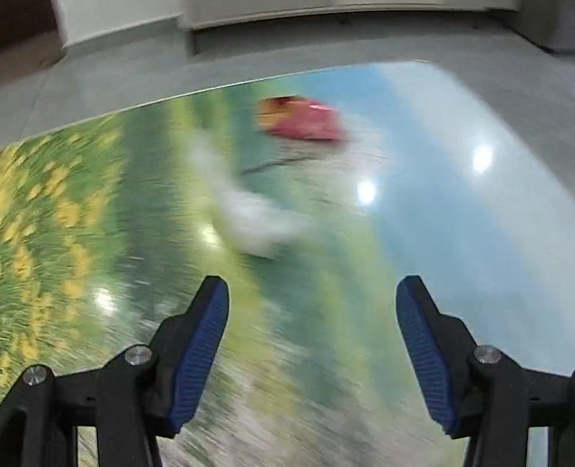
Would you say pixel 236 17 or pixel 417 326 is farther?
pixel 236 17

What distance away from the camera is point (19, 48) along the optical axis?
163.3 cm

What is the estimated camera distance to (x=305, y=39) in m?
1.443

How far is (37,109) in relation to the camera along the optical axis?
119.9 cm

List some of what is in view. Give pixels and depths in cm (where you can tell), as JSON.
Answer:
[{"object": "flower-print table", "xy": [499, 237], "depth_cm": 23.7}, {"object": "red wrapper", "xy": [300, 119], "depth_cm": 27.9}, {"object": "crumpled white tissue", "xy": [252, 211]}]

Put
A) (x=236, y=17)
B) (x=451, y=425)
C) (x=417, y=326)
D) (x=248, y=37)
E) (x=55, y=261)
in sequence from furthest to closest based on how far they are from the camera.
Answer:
(x=248, y=37)
(x=236, y=17)
(x=55, y=261)
(x=417, y=326)
(x=451, y=425)

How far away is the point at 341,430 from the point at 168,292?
12.9cm

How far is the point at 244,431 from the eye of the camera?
0.565 ft

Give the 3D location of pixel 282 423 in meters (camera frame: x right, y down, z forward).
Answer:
(-0.004, 0.099, 0.175)

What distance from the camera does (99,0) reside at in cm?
129.0

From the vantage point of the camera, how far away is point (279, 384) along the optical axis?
0.188 metres

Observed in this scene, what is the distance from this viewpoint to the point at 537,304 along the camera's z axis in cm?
20.3

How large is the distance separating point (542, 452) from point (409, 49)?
161.3 centimetres

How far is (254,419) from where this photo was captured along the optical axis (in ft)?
0.580

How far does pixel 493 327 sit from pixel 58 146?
0.395 m

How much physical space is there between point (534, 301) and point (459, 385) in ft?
0.607

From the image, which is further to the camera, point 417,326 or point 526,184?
point 526,184

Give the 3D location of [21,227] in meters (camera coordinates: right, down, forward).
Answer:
(-0.222, 0.003, 0.252)
